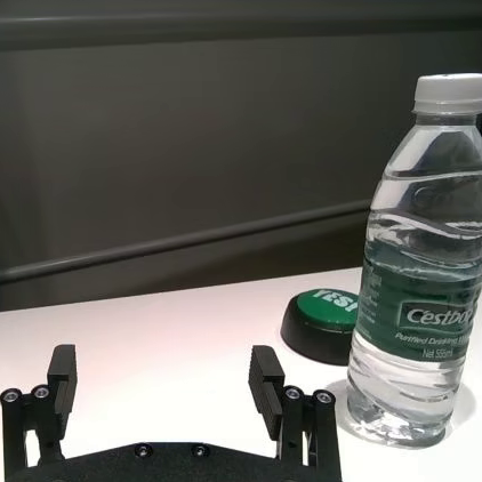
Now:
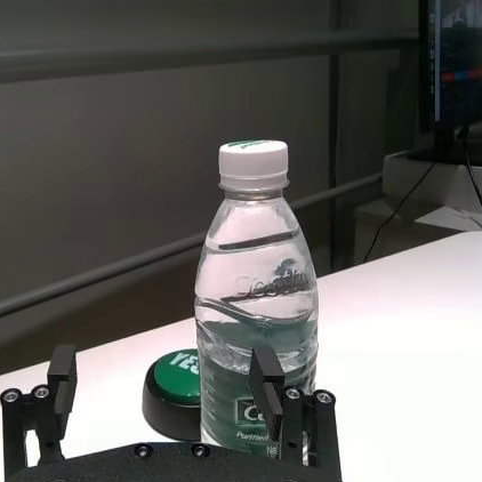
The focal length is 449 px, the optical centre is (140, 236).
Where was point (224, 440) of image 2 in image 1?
[380, 341]
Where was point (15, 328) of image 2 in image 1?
[134, 273]
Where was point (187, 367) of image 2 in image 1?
[331, 300]
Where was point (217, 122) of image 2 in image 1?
[355, 96]
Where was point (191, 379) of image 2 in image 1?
[333, 309]
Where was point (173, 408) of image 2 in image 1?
[313, 331]
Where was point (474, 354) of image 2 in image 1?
out of view
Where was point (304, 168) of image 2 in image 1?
hidden
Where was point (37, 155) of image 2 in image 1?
[175, 113]
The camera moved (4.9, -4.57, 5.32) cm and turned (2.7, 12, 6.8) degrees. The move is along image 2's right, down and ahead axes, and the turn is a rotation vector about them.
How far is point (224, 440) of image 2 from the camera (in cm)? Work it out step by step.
Match in image 1: (380, 341)
Lens distortion: small
Without the rotation = (380, 341) rotated by (-2.7, -12, -6.8) degrees = (282, 332)
Parallax in y = 332 − 440 = -108 px
Pixels from centre = 332 − 236 = 96 px
Depth = (focal length × move down − pixels from centre × move ahead) / parallax = (449 × (-4.57) − 96 × 5.32) / (-108) = (-2051.93 − 510.72) / (-108) = -2562.65 / (-108) = 23.7 cm
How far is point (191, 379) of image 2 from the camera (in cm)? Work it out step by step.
Match in image 1: (333, 309)
Lens distortion: small
Without the rotation = (333, 309) rotated by (-2.7, -12, -6.8) degrees = (238, 309)
Parallax in y = 309 − 379 = -70 px
Pixels from centre = 309 − 236 = 73 px
Depth = (focal length × move down − pixels from centre × move ahead) / parallax = (449 × (-4.57) − 73 × 5.32) / (-70) = (-2051.93 − 388.36) / (-70) = -2440.29 / (-70) = 34.9 cm
